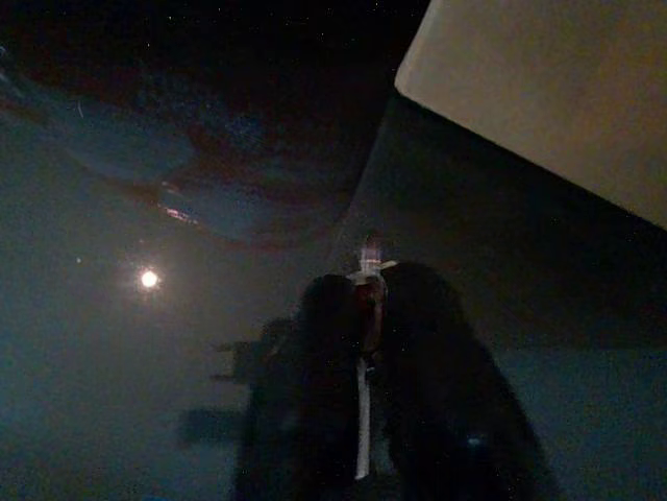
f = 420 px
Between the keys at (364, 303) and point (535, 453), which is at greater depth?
The keys at (364, 303)
